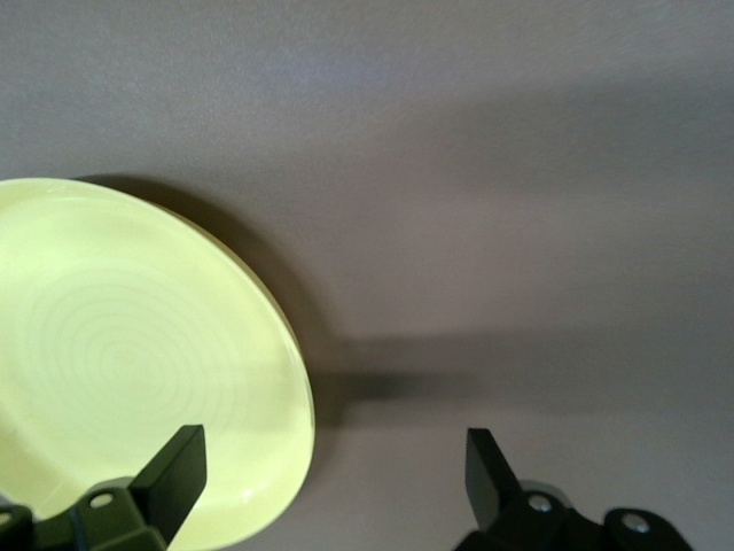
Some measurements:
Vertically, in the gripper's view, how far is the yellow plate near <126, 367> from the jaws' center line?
Up by 1.5cm

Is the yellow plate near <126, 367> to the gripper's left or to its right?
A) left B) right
A)

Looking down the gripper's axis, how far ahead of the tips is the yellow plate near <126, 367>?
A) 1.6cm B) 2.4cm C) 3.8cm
C)

